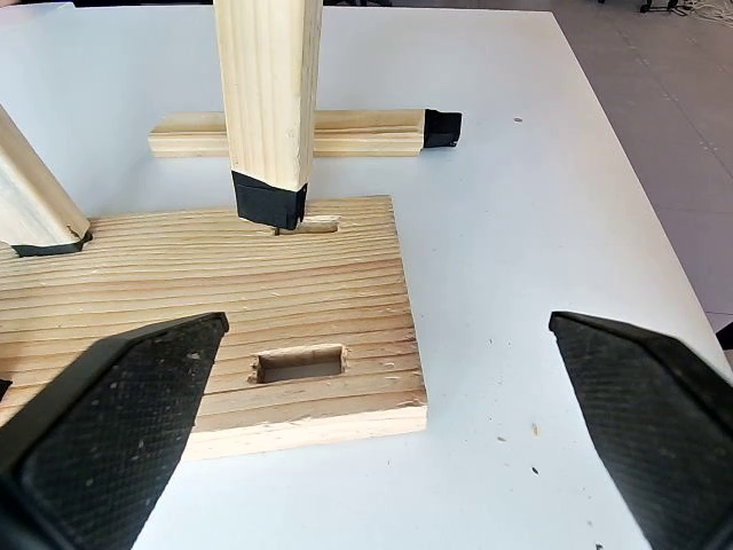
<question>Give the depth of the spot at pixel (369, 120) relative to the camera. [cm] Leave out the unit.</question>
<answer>27.7</answer>
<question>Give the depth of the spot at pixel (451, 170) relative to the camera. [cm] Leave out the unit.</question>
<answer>27.3</answer>
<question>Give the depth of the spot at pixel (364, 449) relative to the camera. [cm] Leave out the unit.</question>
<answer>14.7</answer>
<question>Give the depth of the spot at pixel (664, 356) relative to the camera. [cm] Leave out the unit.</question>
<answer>6.1</answer>
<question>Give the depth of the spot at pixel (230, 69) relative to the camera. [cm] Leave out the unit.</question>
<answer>14.9</answer>
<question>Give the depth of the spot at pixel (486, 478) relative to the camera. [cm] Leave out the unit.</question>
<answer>14.0</answer>
